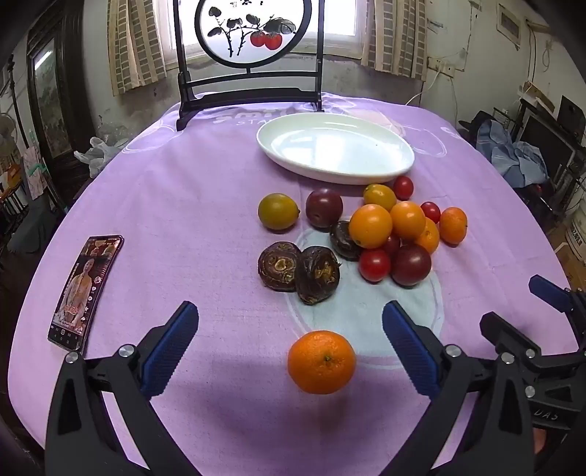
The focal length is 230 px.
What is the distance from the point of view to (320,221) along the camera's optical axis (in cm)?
23.0

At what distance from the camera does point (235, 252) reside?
0.220 meters

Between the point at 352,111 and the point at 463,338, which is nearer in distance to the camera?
the point at 463,338

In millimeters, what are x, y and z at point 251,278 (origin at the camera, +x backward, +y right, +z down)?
(-202, -34, 34)

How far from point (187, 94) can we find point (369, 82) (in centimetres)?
94.5

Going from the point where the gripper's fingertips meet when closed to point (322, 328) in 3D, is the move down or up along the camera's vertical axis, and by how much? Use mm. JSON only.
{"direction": "down", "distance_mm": 36}

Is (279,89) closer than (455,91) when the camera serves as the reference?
Yes

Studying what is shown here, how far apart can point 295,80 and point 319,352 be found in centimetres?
121.2

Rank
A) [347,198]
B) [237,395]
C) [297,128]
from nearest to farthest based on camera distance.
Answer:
1. [237,395]
2. [347,198]
3. [297,128]

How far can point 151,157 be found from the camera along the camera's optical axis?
1.157ft

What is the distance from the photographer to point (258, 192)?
0.926ft

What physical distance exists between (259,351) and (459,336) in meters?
0.183

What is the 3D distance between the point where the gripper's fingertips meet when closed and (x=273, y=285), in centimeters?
5.8

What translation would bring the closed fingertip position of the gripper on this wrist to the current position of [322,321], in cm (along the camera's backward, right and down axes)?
(-4.4, 2.7, 3.1)

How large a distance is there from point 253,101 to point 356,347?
1.862 feet

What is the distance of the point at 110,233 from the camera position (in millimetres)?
234

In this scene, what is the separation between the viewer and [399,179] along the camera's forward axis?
0.892 feet

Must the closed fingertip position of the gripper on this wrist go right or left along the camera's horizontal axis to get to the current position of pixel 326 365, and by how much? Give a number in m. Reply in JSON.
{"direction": "right", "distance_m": 0.023}

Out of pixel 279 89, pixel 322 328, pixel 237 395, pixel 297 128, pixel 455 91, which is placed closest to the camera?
pixel 237 395

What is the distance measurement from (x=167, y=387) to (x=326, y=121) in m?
0.488

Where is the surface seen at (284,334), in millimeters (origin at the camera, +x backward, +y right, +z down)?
(-168, -4, 74)

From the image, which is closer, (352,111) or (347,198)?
(347,198)

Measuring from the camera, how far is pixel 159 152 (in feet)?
1.195

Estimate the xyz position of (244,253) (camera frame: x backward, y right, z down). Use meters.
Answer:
(-0.220, -0.045, 0.012)

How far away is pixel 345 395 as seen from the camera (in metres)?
0.134

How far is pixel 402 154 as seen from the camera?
1.069ft

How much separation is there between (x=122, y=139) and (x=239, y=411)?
1543 millimetres
